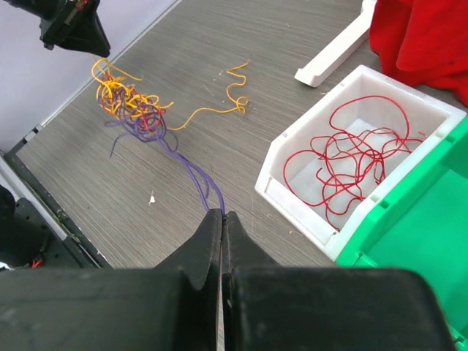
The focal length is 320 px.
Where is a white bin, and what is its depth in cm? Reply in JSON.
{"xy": [369, 113], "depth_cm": 38.4}
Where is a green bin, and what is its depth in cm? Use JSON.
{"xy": [451, 228], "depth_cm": 31.7}
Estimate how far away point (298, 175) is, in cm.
39.3
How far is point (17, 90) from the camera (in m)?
0.624
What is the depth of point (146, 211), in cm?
43.8
